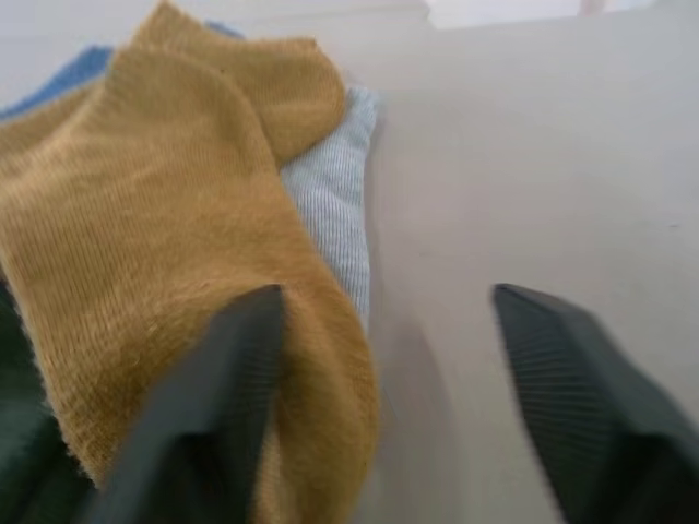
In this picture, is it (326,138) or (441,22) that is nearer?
(326,138)

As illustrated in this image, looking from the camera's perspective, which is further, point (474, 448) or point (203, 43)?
point (203, 43)

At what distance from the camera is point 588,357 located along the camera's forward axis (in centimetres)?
6.9

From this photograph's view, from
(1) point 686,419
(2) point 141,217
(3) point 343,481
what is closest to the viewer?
(1) point 686,419

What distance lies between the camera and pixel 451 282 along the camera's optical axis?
0.471 feet

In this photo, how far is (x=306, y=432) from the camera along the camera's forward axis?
9.4cm

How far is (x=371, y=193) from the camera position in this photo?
0.172m

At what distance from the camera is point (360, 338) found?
11.2 centimetres

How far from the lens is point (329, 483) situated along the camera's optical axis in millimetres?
91

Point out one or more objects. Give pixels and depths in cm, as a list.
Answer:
- pale grey sock (328, 195): 15.7 cm

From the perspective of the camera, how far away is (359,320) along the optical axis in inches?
4.61

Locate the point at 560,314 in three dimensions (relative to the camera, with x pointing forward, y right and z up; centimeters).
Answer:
(7.8, 3.8, -1.0)

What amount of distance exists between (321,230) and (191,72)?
0.091 m

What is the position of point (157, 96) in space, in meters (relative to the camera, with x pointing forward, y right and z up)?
(0.161, -0.072, 0.063)

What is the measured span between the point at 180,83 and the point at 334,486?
0.155 meters

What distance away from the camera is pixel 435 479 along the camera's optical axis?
0.103 metres

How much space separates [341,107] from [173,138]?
72 mm
